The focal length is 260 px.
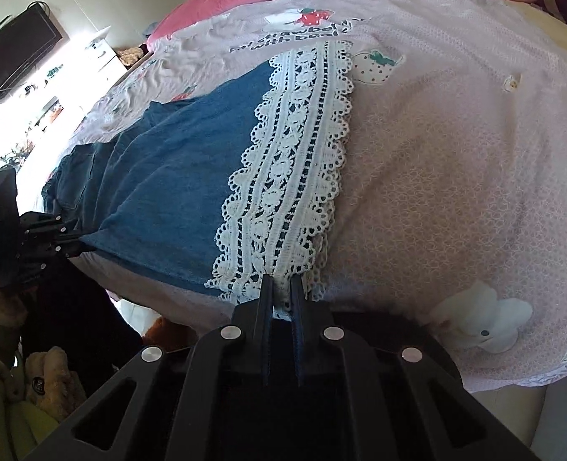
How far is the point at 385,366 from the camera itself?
0.070 meters

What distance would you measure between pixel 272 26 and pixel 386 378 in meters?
0.528

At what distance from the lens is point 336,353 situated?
7.2 centimetres

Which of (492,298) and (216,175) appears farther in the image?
(216,175)

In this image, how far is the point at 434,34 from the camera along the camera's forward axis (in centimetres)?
18.7

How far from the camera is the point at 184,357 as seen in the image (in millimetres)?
72

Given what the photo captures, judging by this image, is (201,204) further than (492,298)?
Yes

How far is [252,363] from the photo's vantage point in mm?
68

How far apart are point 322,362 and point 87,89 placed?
1986mm

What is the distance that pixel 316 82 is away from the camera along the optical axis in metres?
0.150

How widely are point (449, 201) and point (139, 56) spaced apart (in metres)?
2.198

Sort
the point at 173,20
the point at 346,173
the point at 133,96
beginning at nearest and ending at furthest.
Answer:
the point at 346,173
the point at 133,96
the point at 173,20

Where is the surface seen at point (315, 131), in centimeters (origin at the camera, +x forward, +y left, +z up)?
(14.1, -1.9, 5.8)

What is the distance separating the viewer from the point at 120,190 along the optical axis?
0.233 metres

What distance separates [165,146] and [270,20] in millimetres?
399

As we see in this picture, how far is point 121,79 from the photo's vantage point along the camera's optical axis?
0.739 m

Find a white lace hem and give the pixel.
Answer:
(296,154)

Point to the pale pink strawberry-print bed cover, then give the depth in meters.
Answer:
[471, 154], 0.117 meters

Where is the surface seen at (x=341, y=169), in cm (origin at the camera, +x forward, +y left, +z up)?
(15.0, -3.6, 3.7)
